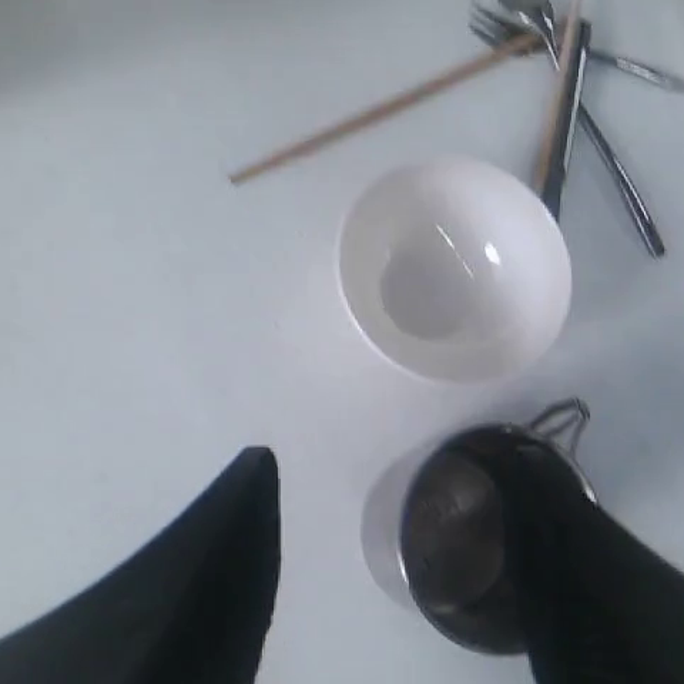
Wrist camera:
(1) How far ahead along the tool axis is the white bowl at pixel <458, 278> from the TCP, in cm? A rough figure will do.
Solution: approx. 24 cm
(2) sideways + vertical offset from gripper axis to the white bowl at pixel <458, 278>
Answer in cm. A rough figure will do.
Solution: 4 cm to the right; 4 cm down
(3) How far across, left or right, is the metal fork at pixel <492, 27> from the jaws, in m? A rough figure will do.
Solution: 0.06 m to the right
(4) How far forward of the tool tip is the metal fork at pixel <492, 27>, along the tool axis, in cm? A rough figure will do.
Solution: approx. 36 cm
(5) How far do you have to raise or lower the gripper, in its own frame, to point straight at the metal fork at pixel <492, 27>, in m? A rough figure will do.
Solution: 0.08 m up
